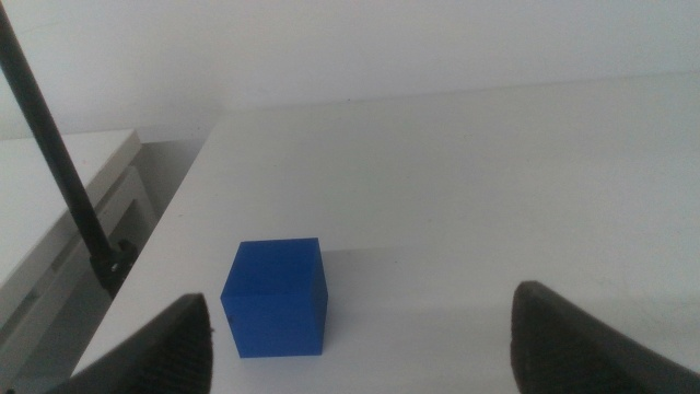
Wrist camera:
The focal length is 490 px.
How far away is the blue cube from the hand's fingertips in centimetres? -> About 14.0 cm.
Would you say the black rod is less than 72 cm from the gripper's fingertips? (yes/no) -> Yes.
